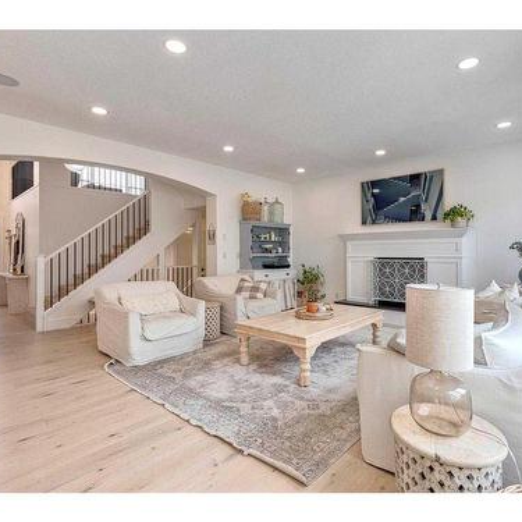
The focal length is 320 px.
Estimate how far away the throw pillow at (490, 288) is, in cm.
254.9
